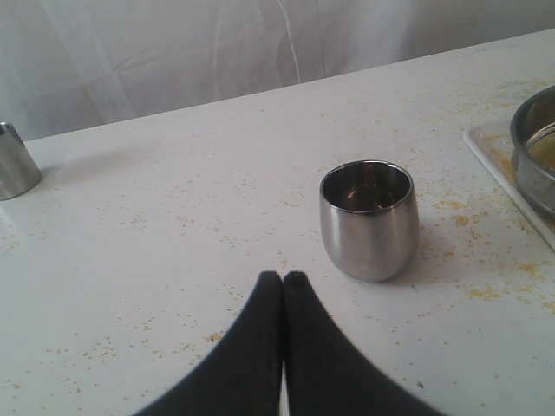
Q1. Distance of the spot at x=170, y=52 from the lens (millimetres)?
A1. 731 mm.

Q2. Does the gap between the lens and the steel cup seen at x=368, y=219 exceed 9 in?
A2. Yep.

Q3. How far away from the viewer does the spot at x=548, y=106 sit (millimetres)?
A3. 466 mm.

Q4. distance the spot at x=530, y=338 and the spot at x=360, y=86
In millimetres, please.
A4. 465 mm.

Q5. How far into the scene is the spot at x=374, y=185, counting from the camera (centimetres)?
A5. 33.6 cm.

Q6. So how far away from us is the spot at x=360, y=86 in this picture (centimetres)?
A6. 65.6 cm.

